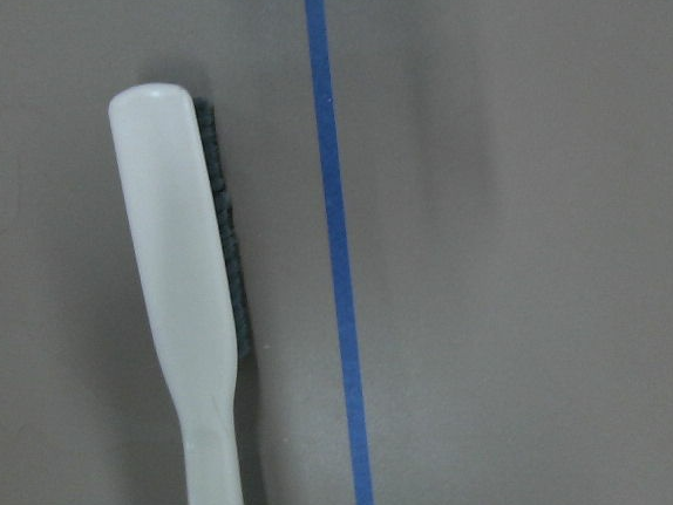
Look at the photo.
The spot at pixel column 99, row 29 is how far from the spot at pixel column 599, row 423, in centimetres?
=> 34.8 cm.
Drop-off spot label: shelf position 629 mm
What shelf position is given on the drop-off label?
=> The label gives a shelf position of 629 mm.
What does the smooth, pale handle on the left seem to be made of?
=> The handle seems to be made of plastic.
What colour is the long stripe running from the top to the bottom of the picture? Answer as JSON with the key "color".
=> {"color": "blue"}
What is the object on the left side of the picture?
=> A brush with a handle
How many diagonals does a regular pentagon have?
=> A regular pentagon has five diagonals.
